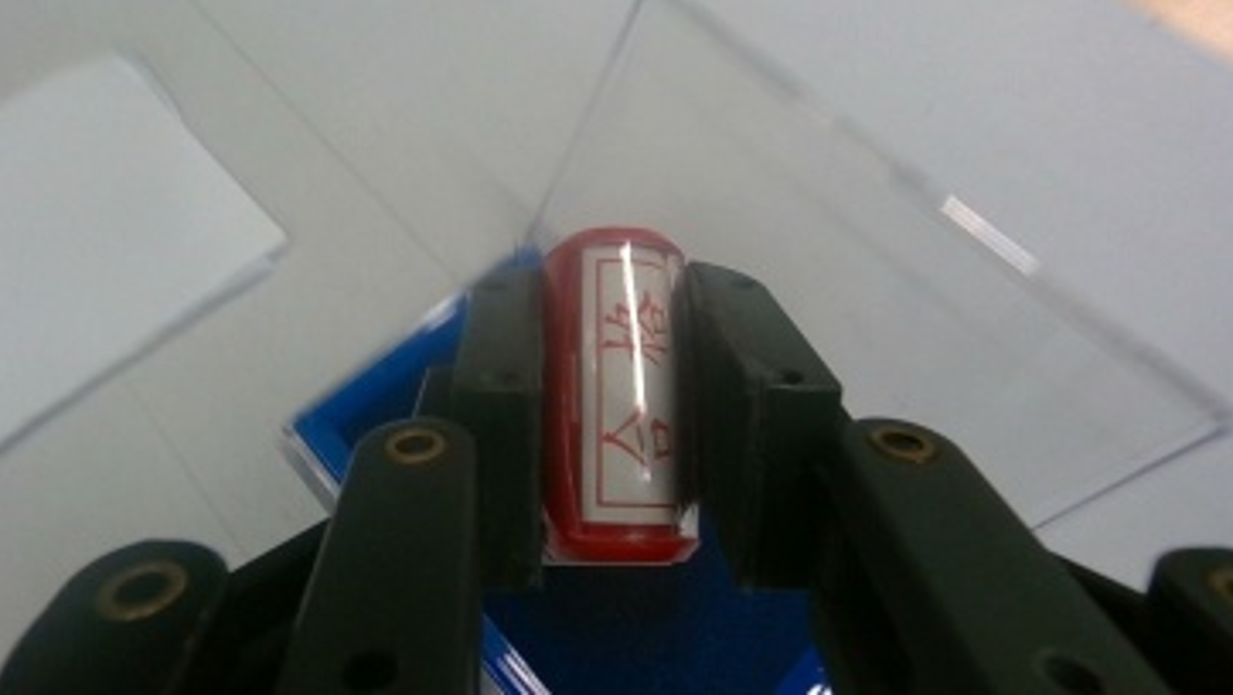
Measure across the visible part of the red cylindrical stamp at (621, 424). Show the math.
Real span ≈ 4.5 cm
Edge pixels: (621, 229), (621, 560)
Span in pixels = 560 − 229 = 331 px
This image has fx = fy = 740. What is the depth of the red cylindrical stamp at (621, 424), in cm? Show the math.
Depth = focal length × real span ÷ span in pixels = 740 × 4.5 ÷ 331 = 10.1 cm
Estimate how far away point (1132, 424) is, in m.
0.221
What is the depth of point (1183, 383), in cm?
22.9
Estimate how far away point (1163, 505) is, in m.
0.211
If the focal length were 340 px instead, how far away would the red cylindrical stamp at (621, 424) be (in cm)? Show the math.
Depth = focal length × real span ÷ span in pixels = 340 × 4.5 ÷ 331 = 4.6 cm
